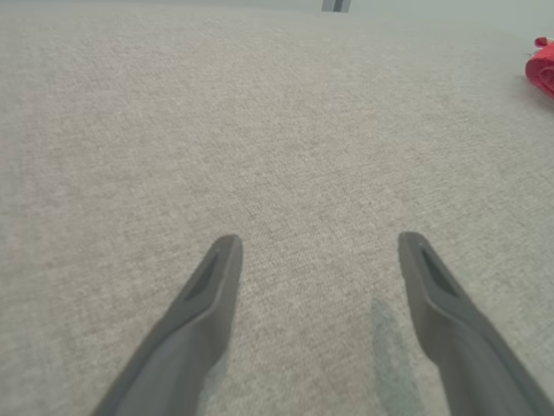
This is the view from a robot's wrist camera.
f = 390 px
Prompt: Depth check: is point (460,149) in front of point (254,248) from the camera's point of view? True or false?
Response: false

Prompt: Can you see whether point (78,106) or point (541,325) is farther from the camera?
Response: point (78,106)

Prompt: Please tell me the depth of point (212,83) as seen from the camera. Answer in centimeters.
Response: 19.2

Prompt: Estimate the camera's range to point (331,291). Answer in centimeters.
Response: 11.8

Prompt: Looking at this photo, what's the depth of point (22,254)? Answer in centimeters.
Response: 11.2

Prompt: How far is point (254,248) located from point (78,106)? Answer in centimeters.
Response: 9.7

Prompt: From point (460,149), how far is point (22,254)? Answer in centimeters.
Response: 18.0

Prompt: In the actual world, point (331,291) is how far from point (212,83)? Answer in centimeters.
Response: 12.2

